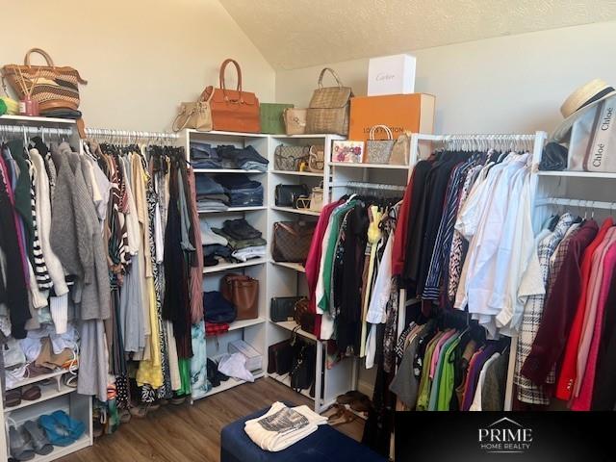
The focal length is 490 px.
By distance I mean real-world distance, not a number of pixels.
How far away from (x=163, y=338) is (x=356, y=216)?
4.37 feet

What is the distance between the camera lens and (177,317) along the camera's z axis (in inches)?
111

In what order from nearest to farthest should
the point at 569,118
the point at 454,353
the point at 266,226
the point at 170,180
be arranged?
1. the point at 569,118
2. the point at 454,353
3. the point at 170,180
4. the point at 266,226

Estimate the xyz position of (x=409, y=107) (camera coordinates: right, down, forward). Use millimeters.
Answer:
(530, -646, 2555)

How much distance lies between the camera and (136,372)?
2.86 metres

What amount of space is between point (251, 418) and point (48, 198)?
1395 mm

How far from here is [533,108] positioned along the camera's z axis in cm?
242

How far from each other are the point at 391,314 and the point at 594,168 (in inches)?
47.3

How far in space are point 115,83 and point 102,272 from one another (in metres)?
1.24

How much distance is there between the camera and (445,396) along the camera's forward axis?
2.32m

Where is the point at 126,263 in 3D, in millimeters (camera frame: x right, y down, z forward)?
(-956, 170, 2580)

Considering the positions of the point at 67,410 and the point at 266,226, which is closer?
the point at 67,410

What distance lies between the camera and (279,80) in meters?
3.75

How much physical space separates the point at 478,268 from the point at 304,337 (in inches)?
67.1

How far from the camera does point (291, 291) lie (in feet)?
12.0

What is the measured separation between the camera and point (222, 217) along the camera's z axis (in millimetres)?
3547

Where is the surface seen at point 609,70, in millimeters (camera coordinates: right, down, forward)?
(1340, -712, 2174)

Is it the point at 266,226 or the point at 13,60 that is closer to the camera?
the point at 13,60

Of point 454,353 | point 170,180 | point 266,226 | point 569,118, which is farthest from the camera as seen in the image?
point 266,226

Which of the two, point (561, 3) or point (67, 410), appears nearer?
point (561, 3)

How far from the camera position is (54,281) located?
230 centimetres

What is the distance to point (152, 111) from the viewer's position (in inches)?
124

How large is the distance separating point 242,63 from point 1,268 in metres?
2.16
